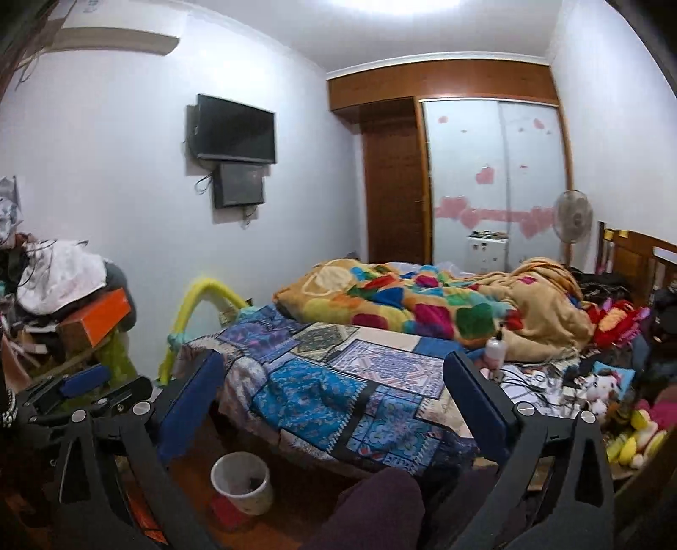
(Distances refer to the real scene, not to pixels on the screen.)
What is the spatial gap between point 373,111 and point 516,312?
2780 millimetres

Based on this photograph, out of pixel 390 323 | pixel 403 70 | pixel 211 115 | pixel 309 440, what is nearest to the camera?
pixel 309 440

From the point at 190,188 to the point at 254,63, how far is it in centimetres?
125.0

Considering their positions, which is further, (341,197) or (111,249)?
(341,197)

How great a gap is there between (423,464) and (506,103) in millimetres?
2880

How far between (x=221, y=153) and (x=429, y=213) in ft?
6.358

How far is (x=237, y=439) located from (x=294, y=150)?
7.239ft

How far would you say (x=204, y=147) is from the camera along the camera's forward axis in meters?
1.260

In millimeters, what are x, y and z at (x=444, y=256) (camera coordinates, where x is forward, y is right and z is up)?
(2422, 1128, 238)

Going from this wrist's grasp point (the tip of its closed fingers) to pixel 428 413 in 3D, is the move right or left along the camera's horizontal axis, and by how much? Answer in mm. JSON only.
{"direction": "right", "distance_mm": 212}

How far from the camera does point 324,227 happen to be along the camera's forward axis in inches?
106.45

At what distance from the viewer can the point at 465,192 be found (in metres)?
2.164

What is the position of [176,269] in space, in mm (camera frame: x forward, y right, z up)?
(1310, -885, 62)

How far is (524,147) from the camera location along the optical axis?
67.97 inches

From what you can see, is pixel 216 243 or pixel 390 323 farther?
pixel 216 243

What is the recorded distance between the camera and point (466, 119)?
6.321ft

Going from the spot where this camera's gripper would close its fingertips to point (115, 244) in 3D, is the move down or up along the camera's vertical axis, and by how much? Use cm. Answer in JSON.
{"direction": "up", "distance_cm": 21.5}

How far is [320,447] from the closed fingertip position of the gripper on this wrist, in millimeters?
549

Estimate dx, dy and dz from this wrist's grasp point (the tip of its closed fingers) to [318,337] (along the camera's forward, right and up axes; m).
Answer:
(0.750, -0.043, -0.158)

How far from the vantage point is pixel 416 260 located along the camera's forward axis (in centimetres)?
316.8

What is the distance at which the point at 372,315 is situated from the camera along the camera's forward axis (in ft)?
3.163

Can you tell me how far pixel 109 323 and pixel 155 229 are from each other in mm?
735

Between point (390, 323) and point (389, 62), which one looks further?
point (389, 62)

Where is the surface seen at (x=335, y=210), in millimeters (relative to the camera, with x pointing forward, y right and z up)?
(2851, 47, 783)

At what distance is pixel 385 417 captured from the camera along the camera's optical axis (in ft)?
1.737

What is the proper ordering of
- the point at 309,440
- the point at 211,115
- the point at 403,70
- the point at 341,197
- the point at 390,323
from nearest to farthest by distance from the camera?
1. the point at 309,440
2. the point at 390,323
3. the point at 211,115
4. the point at 403,70
5. the point at 341,197

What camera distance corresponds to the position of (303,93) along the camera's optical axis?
2095mm
